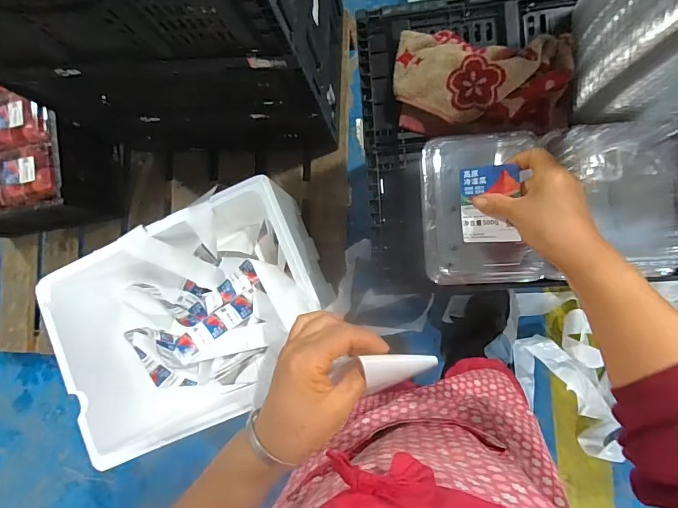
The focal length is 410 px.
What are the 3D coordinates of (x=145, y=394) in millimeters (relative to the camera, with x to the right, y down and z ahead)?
(-483, 352, 1016)

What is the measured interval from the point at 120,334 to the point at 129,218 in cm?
34.6

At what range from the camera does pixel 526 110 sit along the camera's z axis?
0.48m

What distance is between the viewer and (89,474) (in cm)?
127.9

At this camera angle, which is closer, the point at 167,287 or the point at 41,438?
the point at 167,287

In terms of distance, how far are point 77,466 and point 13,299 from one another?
568mm

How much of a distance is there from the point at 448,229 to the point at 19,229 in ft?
3.67

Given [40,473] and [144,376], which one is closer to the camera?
[144,376]

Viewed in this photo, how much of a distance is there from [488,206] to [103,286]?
0.92 m

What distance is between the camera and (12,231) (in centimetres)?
106.8

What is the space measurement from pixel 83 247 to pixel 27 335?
0.30 m

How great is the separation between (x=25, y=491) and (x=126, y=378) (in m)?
0.73

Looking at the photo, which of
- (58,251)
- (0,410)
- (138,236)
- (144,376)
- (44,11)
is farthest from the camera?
(0,410)

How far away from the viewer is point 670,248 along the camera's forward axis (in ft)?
1.34

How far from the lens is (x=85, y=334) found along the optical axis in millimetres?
922

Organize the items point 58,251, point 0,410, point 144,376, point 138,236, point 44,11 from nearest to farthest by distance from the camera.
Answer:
point 44,11, point 138,236, point 144,376, point 58,251, point 0,410

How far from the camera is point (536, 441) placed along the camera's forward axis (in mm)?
535

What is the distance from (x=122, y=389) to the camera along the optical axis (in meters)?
0.97

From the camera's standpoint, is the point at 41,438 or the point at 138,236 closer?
the point at 138,236

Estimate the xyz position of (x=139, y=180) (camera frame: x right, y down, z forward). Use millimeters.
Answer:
(-573, -211, 1168)

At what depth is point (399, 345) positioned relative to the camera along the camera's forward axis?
111.7 cm

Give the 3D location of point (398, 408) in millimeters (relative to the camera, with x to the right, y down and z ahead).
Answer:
(78, 203, 533)

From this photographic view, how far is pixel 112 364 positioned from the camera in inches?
38.13
